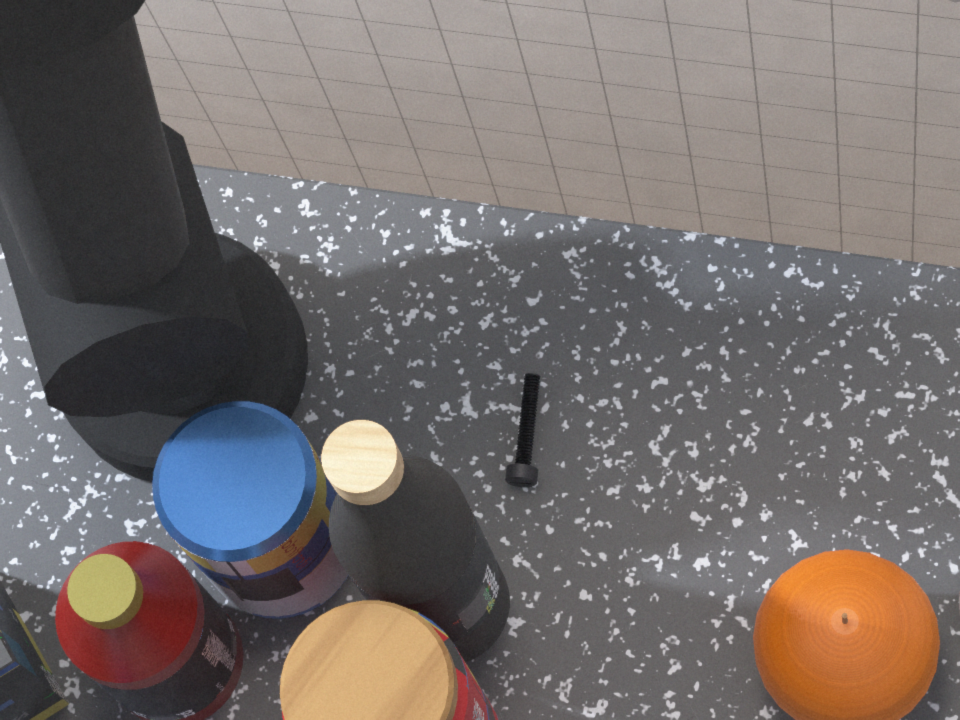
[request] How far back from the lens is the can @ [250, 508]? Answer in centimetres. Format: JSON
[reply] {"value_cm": 121}
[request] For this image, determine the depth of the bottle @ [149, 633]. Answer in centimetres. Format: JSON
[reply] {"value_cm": 120}
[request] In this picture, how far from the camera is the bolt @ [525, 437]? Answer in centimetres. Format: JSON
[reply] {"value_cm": 131}
